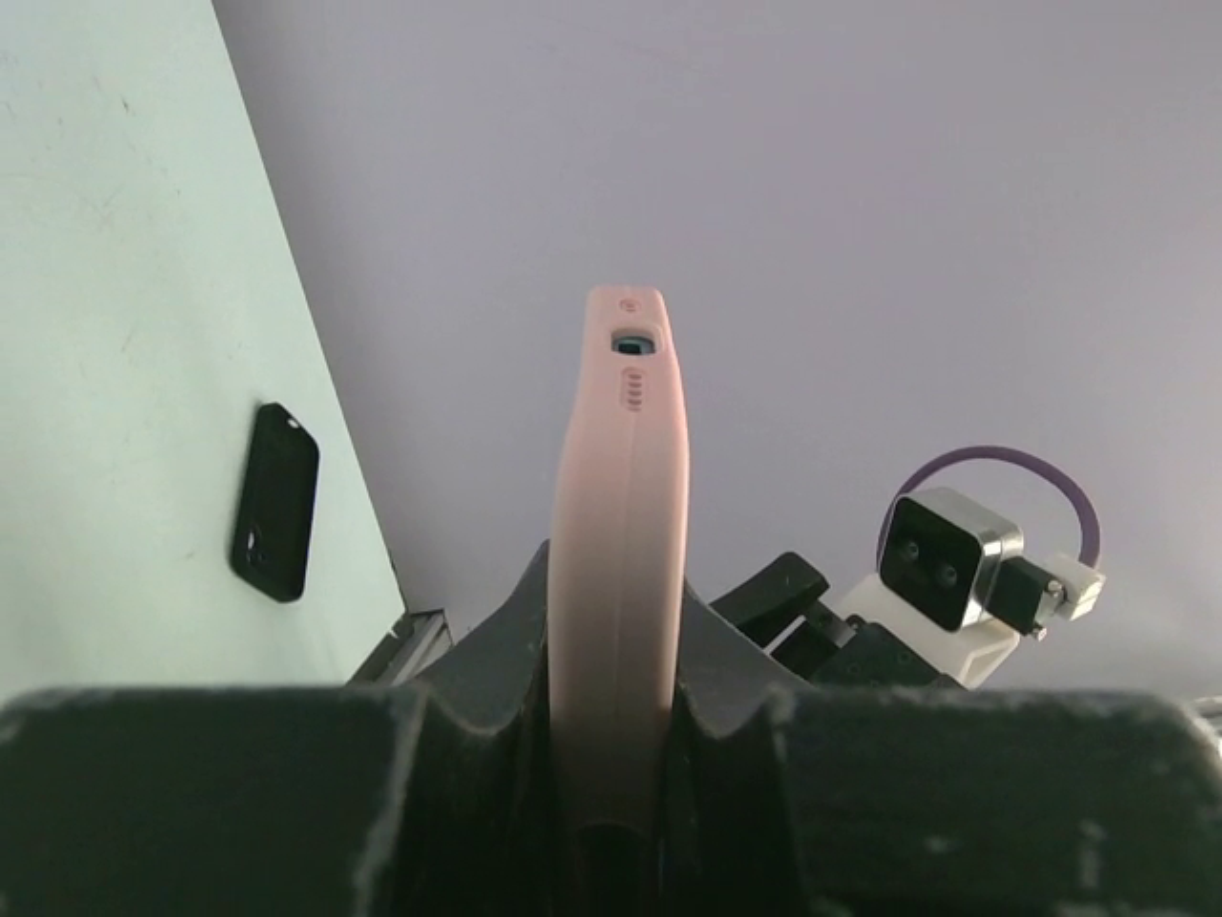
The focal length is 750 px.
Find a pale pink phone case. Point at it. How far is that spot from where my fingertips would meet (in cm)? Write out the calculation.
Where the fingertips would meet: at (608, 553), depth ≈ 14.9 cm
Pale pink phone case: at (621, 488), depth ≈ 7.5 cm
Forward = object depth - fingertip depth = 7.5 - 14.9 = -7.4 cm
Right of the fingertips ≈ 0.2 cm
Down from the fingertips ≈ -1.5 cm
Total distance = sqrt(forward^2 + right^2 + down^2) = sqrt((-7.4)^2 + 0.2^2 + (-1.5)^2) = 7.6 cm
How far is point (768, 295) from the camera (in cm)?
74.5
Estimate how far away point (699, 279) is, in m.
0.74
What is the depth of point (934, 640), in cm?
26.9
